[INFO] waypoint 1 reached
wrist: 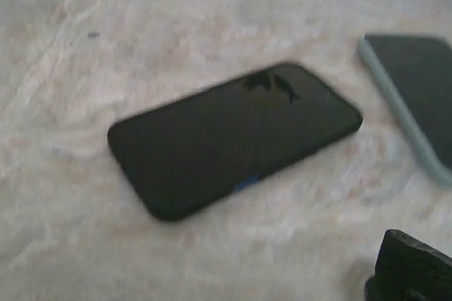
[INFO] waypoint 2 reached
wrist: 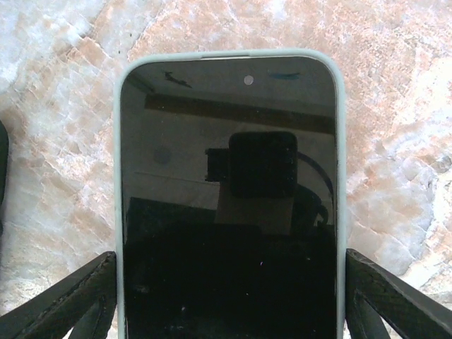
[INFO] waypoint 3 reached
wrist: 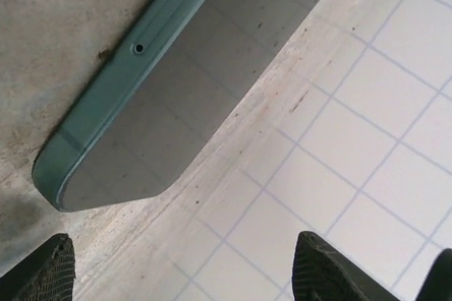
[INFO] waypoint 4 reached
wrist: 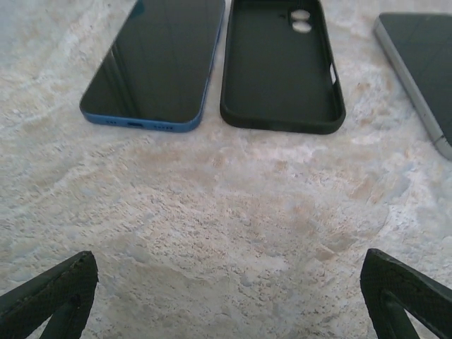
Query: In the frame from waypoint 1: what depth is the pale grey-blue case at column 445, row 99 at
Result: 26.6 cm
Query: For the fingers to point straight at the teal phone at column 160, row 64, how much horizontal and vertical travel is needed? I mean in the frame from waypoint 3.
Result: 0.5 cm left and 4.9 cm up
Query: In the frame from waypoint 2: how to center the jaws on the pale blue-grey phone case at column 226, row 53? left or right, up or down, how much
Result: 0.1 cm left and 6.6 cm up
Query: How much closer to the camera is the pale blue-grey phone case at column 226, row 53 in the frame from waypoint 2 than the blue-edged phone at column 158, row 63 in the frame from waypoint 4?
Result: 9.2 cm
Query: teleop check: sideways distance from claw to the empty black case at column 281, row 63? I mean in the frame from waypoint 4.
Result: 3.7 cm right
